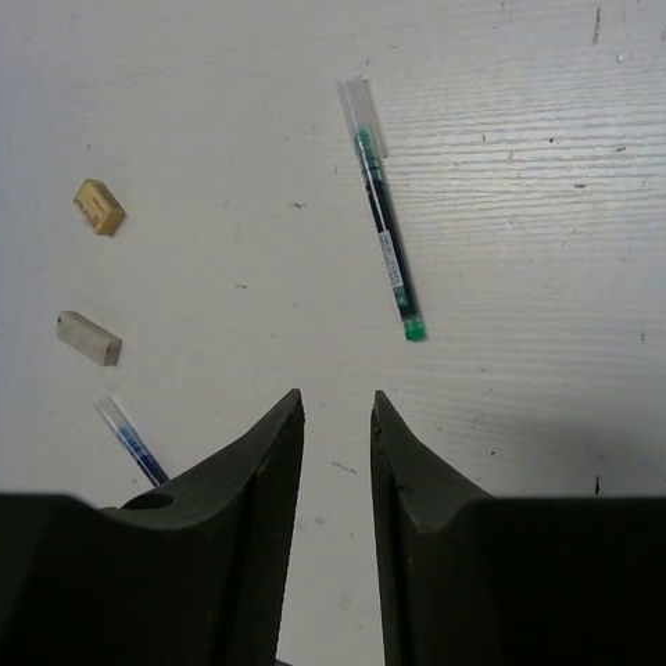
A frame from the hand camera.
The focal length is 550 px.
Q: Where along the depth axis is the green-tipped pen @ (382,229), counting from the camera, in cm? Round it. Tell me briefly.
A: The estimated depth of the green-tipped pen @ (382,229) from the camera is 28cm.
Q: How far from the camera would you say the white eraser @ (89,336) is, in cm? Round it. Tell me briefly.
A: The white eraser @ (89,336) is at a depth of 39cm.
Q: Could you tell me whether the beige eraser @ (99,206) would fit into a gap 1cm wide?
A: nope
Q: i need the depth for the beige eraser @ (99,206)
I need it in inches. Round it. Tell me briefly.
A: The beige eraser @ (99,206) lies at roughly 14in from the camera.
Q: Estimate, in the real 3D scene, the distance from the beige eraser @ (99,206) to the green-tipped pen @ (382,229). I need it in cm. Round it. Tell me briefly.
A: Going straight from the beige eraser @ (99,206) to the green-tipped pen @ (382,229) covers 21cm.
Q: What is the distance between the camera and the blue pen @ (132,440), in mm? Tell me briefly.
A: Seen from the camera, the blue pen @ (132,440) lies at a depth of 392mm.
